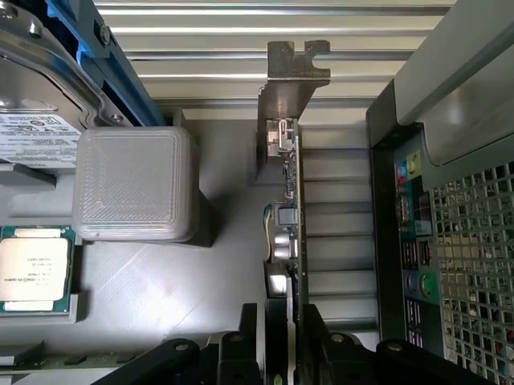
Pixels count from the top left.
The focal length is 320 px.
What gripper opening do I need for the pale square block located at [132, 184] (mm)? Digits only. 30
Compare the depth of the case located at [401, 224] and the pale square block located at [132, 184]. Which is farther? case
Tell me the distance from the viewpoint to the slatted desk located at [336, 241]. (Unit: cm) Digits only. 22
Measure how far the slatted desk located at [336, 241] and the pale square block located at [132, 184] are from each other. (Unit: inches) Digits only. 7
